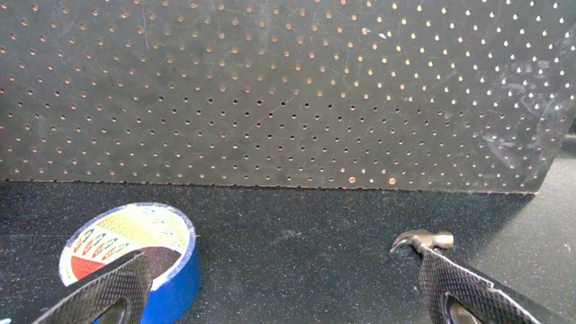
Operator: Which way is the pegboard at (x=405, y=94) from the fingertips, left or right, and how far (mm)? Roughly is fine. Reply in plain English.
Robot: Roughly 109 mm to the right for the pegboard at (x=405, y=94).
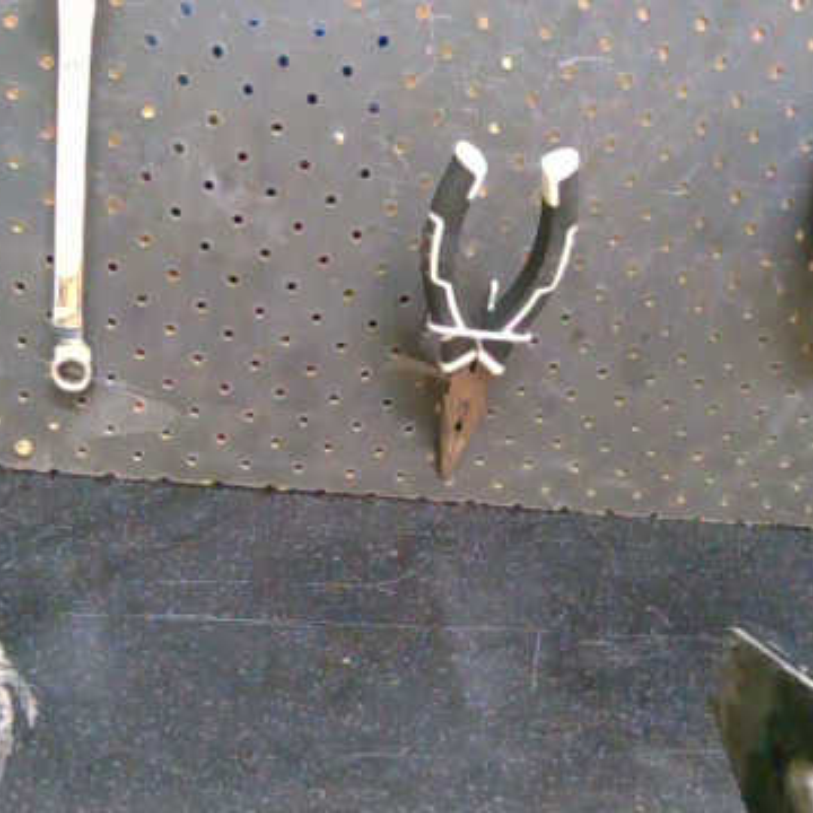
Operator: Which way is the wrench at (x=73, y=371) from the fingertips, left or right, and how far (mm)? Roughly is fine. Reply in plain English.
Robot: Roughly 136 mm to the left for the wrench at (x=73, y=371).
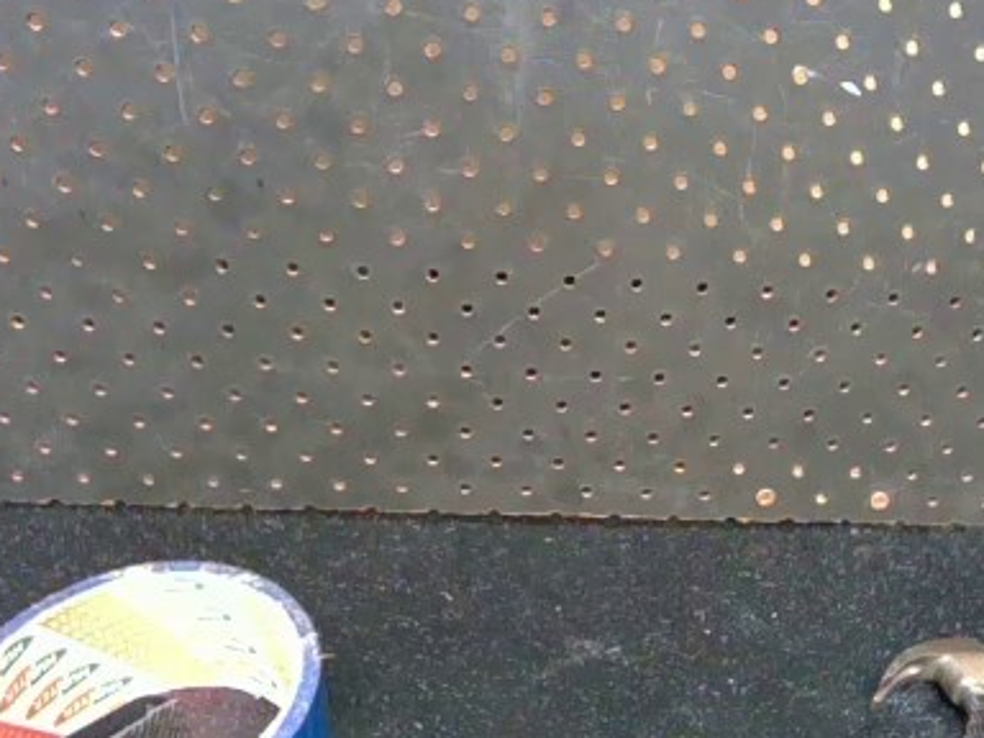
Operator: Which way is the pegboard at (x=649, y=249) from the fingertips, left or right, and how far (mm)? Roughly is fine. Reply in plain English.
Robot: Roughly 9 mm to the right for the pegboard at (x=649, y=249).
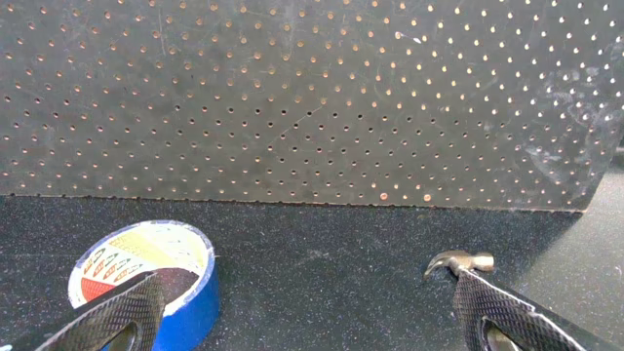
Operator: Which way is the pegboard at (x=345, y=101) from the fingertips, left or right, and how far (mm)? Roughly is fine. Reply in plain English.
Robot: Roughly 17 mm to the right for the pegboard at (x=345, y=101).
